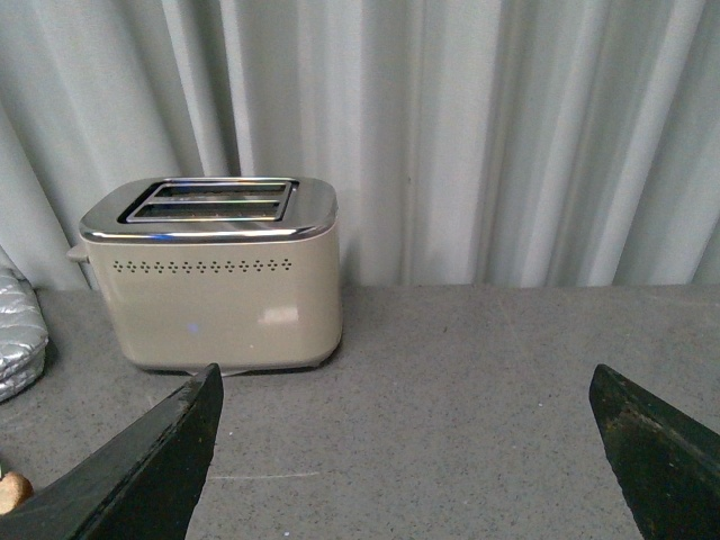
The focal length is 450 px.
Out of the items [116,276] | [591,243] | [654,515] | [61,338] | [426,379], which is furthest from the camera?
[591,243]

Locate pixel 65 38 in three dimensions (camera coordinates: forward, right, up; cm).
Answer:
(49.8, -33.1, 26.6)

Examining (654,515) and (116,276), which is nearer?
(654,515)

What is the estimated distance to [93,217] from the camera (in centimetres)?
43.7

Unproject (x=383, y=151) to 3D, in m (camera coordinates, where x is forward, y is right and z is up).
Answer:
(0.597, 0.030, 0.166)

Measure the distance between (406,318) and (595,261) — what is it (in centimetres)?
30.6

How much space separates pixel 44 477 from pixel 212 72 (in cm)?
47.7

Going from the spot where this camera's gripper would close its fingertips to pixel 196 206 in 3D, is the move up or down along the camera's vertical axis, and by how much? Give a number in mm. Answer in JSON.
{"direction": "up", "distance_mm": 95}

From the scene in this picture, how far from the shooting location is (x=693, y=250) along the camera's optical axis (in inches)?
25.53

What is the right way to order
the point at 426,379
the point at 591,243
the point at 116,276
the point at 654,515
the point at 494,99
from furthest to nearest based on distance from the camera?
1. the point at 591,243
2. the point at 494,99
3. the point at 426,379
4. the point at 116,276
5. the point at 654,515

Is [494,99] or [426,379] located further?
[494,99]

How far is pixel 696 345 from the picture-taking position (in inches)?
21.64

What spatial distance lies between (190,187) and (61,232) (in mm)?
275

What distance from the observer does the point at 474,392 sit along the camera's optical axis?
48.7cm

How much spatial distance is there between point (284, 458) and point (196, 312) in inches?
6.61

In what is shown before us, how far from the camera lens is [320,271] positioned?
0.449m

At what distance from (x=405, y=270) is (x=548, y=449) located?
36.1 centimetres

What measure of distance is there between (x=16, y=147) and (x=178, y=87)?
0.227 m

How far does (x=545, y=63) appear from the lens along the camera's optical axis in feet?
1.801

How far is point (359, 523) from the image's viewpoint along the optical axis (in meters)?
0.360

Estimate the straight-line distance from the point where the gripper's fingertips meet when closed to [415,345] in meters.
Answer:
0.463

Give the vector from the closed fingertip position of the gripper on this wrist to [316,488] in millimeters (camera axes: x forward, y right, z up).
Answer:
(287, -46, -163)

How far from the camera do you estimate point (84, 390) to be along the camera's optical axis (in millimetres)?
494

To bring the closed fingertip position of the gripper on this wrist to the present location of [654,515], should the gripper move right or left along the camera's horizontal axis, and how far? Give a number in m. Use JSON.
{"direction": "right", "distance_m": 0.045}

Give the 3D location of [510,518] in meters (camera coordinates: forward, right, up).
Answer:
(0.363, 0.122, -0.198)

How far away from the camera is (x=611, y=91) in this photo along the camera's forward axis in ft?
1.849

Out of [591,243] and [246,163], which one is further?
[591,243]
